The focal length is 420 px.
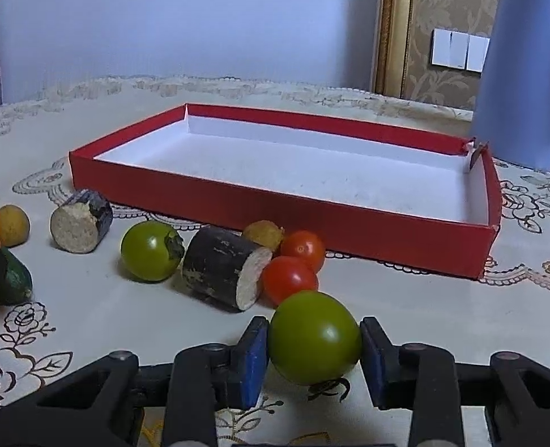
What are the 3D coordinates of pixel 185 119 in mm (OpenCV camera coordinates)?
(-101, -116, 459)

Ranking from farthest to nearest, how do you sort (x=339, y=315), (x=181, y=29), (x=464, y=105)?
(x=181, y=29), (x=464, y=105), (x=339, y=315)

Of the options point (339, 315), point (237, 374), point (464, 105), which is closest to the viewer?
point (237, 374)

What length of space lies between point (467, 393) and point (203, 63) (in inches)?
44.41

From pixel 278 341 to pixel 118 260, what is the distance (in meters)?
0.15

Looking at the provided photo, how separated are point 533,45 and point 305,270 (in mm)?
390

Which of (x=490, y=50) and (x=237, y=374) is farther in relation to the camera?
(x=490, y=50)

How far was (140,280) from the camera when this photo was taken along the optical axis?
8.93 inches

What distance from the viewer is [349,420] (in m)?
0.15

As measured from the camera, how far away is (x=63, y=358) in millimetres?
172

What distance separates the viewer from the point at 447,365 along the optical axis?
0.273 ft

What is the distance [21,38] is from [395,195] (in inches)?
52.85

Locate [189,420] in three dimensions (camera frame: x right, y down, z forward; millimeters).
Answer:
(-15, 33, 66)

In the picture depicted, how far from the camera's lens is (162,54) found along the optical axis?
3.558ft

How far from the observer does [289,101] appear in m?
0.62

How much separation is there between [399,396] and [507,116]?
0.44 m

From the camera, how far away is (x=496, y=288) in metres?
0.22

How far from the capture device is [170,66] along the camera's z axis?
1.09m

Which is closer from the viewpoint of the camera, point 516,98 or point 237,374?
point 237,374

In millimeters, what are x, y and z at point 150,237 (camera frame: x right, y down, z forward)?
(-66, 7, 217)

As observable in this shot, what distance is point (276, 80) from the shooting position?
1.07 m

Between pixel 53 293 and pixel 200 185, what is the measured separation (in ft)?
0.37

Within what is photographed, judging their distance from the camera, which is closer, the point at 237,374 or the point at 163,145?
the point at 237,374
